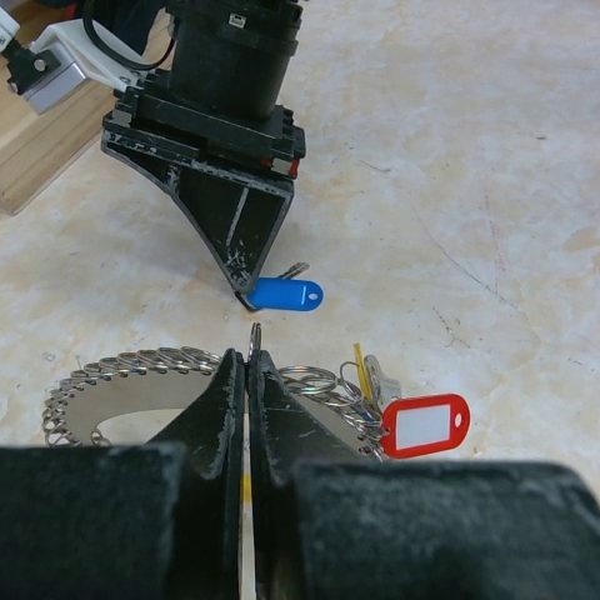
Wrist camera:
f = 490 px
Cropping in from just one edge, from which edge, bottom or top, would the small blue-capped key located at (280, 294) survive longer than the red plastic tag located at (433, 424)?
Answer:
bottom
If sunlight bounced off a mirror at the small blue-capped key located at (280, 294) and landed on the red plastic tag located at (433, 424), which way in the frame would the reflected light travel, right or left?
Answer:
right
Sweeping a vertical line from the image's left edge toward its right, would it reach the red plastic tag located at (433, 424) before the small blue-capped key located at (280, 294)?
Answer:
no
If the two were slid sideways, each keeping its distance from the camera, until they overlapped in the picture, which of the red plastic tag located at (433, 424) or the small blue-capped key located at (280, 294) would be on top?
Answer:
the red plastic tag
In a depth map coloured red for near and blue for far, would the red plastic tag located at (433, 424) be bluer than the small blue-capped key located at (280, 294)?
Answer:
no
